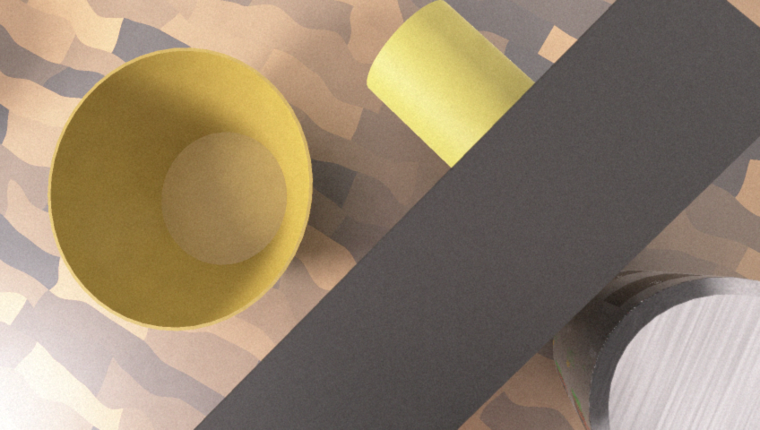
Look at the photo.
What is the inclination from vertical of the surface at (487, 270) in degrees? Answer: 90 deg
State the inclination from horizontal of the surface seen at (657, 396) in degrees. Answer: 0 deg
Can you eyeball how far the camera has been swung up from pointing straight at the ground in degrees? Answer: 11 deg
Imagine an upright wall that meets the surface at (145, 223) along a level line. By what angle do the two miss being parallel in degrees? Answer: 33 deg
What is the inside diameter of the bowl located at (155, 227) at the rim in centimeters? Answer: 11.1 cm
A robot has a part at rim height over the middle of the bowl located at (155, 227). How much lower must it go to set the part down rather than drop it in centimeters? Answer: 4.7 cm
